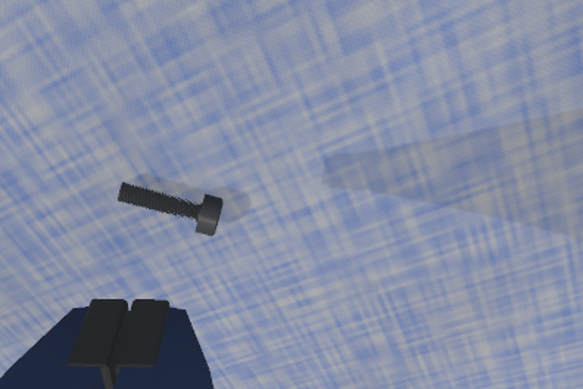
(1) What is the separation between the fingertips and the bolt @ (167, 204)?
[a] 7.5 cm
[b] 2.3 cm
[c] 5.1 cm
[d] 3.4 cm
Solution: c
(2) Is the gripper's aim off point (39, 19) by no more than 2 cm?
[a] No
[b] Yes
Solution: a
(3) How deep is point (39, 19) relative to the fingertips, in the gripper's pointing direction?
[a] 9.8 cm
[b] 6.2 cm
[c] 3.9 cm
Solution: b
